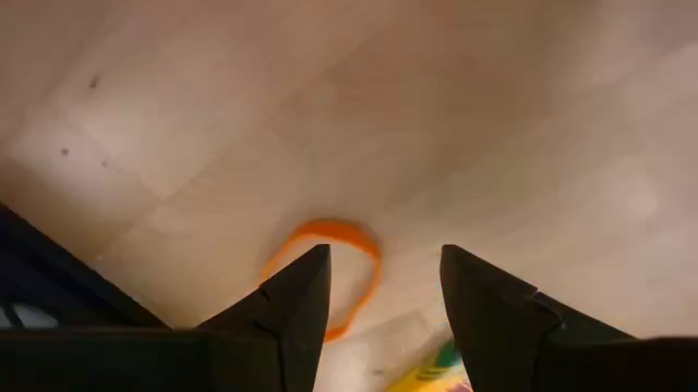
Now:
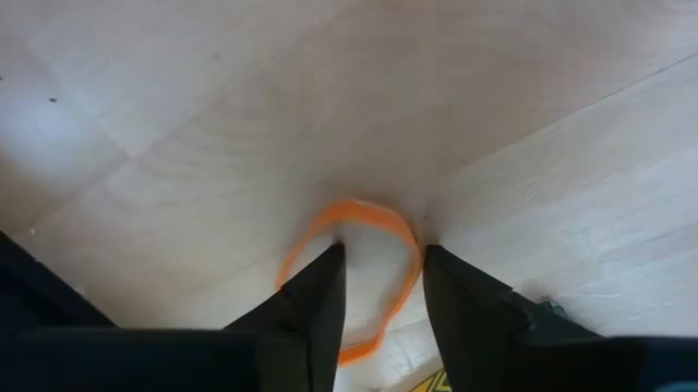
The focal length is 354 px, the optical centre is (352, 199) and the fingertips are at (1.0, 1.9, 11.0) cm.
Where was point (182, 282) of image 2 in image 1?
[204, 287]
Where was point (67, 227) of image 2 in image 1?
[123, 253]
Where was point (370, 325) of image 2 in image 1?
[342, 314]
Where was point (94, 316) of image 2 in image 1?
[149, 317]
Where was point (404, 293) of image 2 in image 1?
[368, 295]
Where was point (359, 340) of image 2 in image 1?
[336, 326]
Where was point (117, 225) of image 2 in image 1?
[157, 249]
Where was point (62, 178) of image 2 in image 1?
[116, 218]
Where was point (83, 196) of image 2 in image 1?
[132, 230]
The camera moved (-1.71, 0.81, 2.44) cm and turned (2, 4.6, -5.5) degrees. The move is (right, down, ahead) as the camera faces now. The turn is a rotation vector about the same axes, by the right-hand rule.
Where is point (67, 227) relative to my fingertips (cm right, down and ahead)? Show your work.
In image 1: (123, 253)
Lens distortion: small
Corrected for the turn = (123, 253) rotated by (-2, -4.6, 5.5) degrees = (74, 244)
Shift in y = 244 − 227 = 17 px
Pixels from centre = 244 − 199 = 45 px
Depth = (focal length × move down − pixels from centre × move ahead) / shift = (354 × 0.81 − 45 × 2.44) / 17 = (286.74 − 109.8) / 17 = 176.94 / 17 = 10.4 cm
Right of the camera = (x − centre x) × depth / focal length = (67 − 352) × 10.4 / 354 = -8.4 cm
Down from the camera = (y − centre y) × depth / focal length = (227 − 199) × 10.4 / 354 = 0.8 cm
From the fingertips = (right, down, depth) − fingertips = (-8.4, 0.8, 10.4) − (1.0, 1.9, 11.0) = (-9.4, -1.1, -0.6) cm
Between the fingers? no
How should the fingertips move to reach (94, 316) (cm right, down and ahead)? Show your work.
In image 1: (149, 317)
Lens distortion: small
Corrected for the turn = (149, 317) rotated by (-2, -4.6, 5.5) degrees = (95, 315)
Shift in x = 95 − 94 = 1 px, too small to triangulate
Depth ≈ 11.8 cm
Right of the camera = (x − centre x) × depth / focal length = (94 − 352) × 11.8 / 354 = -8.6 cm
Down from the camera = (y − centre y) × depth / focal length = (316 − 199) × 11.8 / 354 = 3.9 cm
From the fingertips = (right, down, depth) − fingertips = (-8.6, 3.9, 11.8) − (1.0, 1.9, 11.0) = (-9.6, 2.0, 0.8) cm
Between the fingers? no
